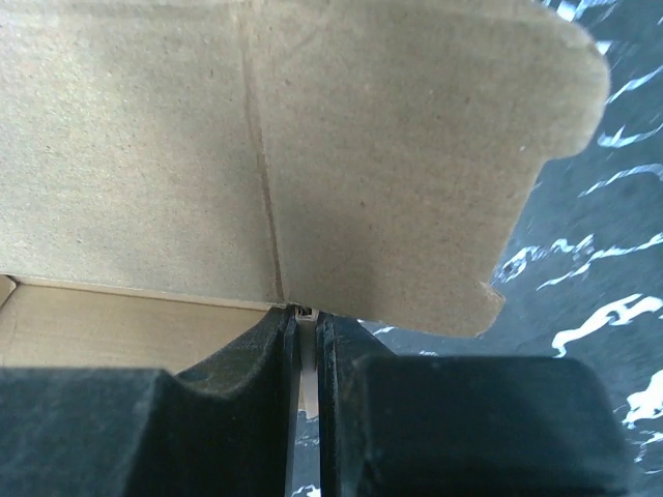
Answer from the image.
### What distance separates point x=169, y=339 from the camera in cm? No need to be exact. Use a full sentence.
Point x=169, y=339 sits 17cm from the camera.

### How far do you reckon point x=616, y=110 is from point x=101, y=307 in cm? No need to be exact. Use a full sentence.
The estimated distance from point x=101, y=307 to point x=616, y=110 is 24cm.

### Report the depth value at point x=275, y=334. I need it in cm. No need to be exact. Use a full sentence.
The picture puts point x=275, y=334 at a depth of 10cm.

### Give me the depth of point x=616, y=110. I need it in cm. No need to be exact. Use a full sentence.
Point x=616, y=110 has a depth from the camera of 18cm.

